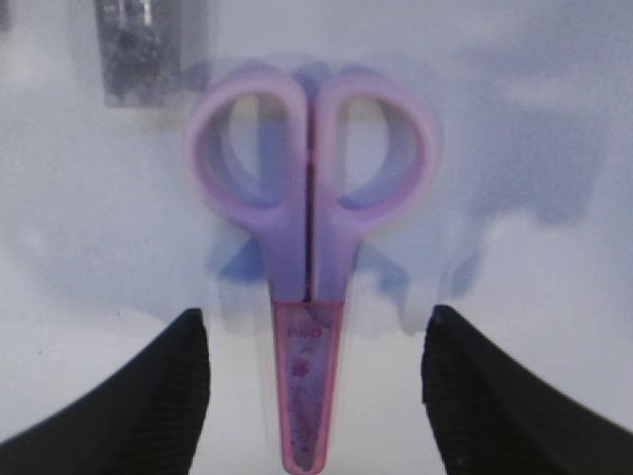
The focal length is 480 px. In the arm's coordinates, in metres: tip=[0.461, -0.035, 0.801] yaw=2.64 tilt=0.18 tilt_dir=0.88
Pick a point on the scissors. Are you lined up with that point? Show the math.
Scissors: at (312, 256)
Going straight down, the gripper lands at: (314, 316)
Error right in the picture ≈ -0.001 m
Error up in the picture ≈ 0.017 m
Picture right, in the arm's axes = (cos(yaw), sin(yaw)) = (cos(2.64), sin(2.64)) = (-0.877, 0.481)
Picture up, in the arm's axes = (-sin(yaw), cos(yaw)) = (-0.481, -0.877)
Move = error right · picture right + error up · picture up = -0.001 · (-0.877, 0.481) + 0.017 · (-0.481, -0.877) = (-0.007, -0.015) m
New position = tip + move = (0.461, -0.035) + (-0.007, -0.015) = (0.454, -0.050) m
Distance to move = √((-0.007)² + (-0.015)²) = 0.017 m
Lined up (within 0.02 m)? 0.017 < 0.02, so yes
